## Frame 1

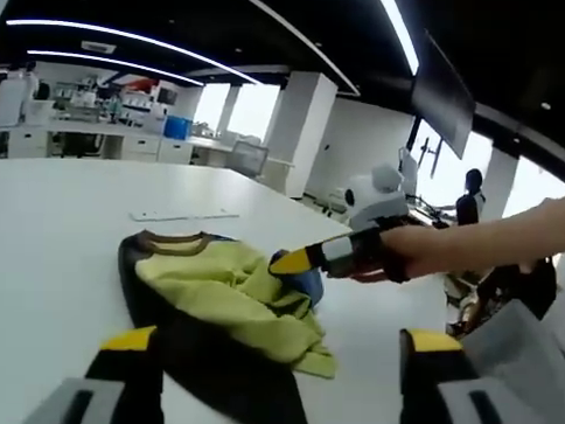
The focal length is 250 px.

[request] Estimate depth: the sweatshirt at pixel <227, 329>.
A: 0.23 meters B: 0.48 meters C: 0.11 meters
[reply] A
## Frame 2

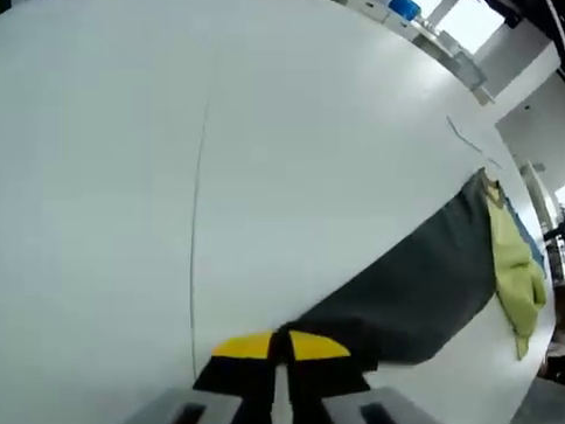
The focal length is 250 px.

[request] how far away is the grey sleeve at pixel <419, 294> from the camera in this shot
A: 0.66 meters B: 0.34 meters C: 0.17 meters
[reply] C
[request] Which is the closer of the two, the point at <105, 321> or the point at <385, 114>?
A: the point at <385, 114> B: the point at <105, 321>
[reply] B
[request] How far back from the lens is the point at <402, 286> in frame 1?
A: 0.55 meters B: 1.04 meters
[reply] A
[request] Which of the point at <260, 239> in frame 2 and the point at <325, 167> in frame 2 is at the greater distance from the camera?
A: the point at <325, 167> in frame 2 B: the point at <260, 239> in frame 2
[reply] A
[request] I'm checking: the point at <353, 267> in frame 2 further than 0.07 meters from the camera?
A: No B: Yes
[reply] B
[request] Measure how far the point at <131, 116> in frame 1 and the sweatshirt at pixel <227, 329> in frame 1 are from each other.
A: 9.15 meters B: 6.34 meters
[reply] B
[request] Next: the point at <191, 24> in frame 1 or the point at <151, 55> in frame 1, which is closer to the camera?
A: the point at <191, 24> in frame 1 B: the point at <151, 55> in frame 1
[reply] A
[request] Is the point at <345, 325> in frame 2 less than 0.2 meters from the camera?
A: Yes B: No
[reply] A
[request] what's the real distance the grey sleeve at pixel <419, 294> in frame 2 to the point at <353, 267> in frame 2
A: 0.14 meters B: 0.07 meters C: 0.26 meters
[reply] B
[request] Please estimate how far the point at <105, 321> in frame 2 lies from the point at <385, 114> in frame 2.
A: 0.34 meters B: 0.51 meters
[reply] A
